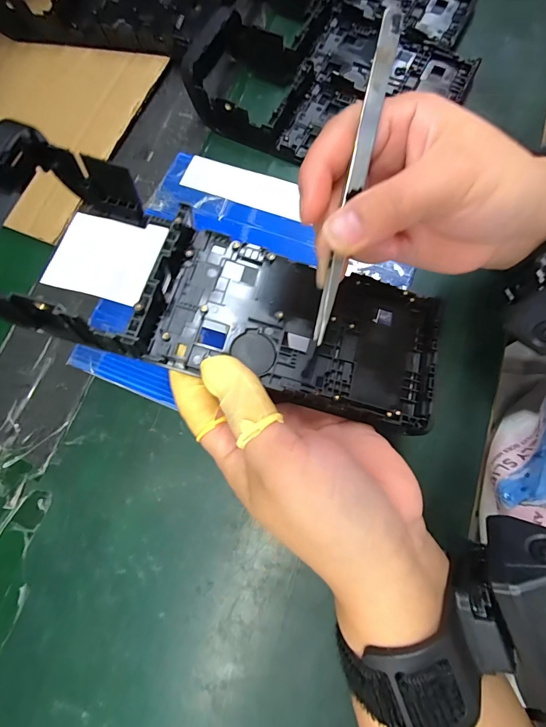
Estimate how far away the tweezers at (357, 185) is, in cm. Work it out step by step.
Edge pixels: (397, 5), (317, 347)
Real span across the line of sight ≈ 14.4 cm
Apparent span = √((397 - 317)² + (347 - 5)²) = 351 px
Focal length ≈ 370 px
Depth = focal length · real span / apparent span = 370 · 14.4 / 351 = 15.2 cm
